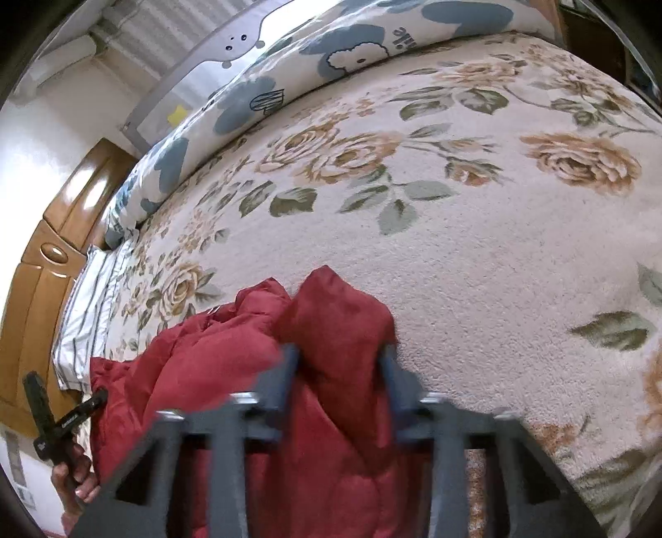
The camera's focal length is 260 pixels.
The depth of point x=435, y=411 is 7 cm.
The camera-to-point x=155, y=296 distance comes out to 47 cm.
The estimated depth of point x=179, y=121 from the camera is 111 cm.
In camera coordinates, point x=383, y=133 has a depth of 32 cm.
